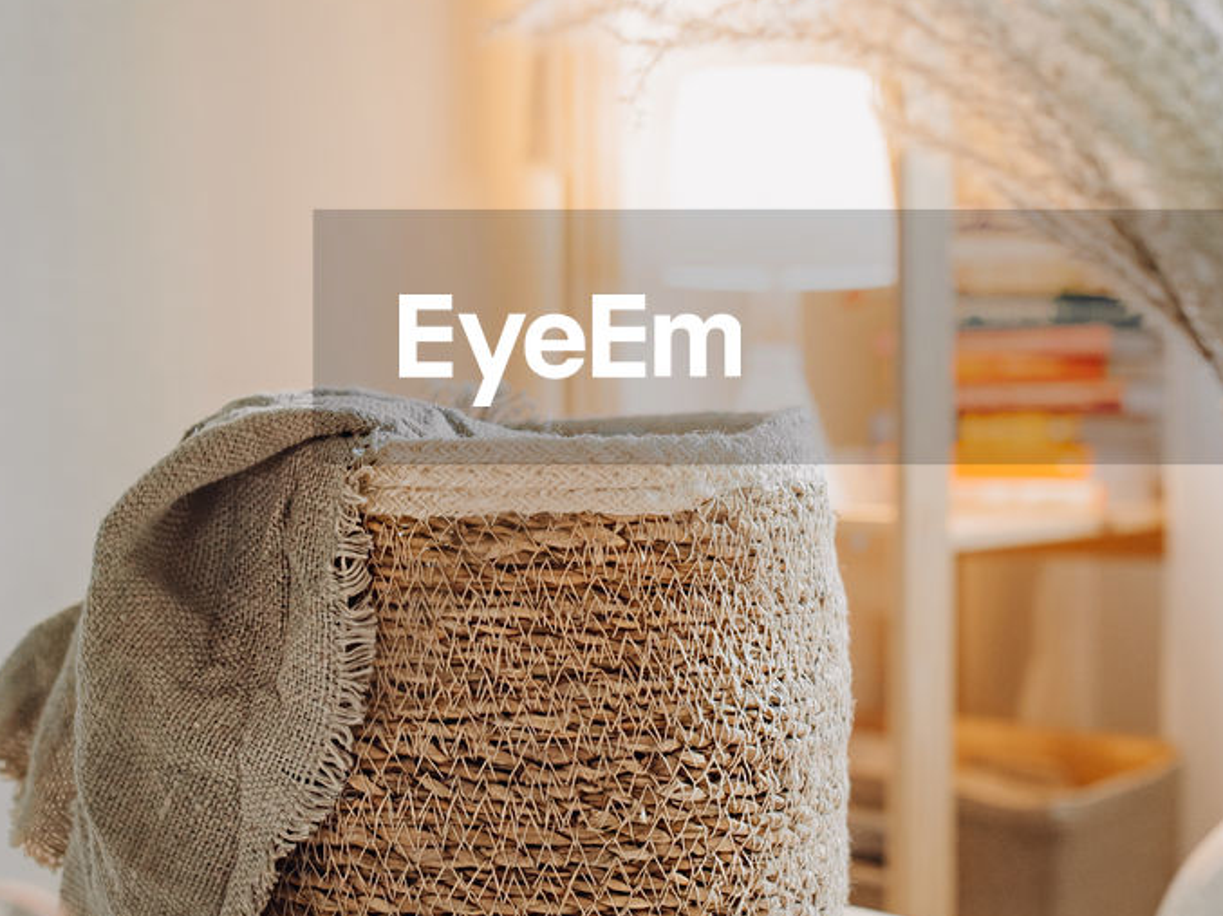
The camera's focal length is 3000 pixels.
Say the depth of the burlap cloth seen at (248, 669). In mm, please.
It's 1003 mm away.
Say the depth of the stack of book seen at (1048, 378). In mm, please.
It's 1970 mm away.
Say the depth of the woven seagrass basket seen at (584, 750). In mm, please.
It's 981 mm away.
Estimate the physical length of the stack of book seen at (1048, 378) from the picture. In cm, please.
Around 20.3 cm, longest side.
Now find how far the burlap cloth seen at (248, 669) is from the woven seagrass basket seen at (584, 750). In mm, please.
Estimated: 116 mm.
